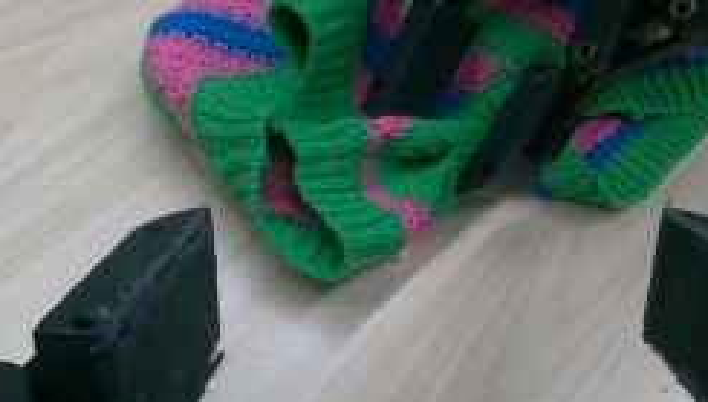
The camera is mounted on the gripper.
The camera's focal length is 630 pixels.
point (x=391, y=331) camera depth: 17 centimetres.
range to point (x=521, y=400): 16 centimetres.
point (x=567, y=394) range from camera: 16 centimetres.
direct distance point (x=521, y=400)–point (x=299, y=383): 6 centimetres.
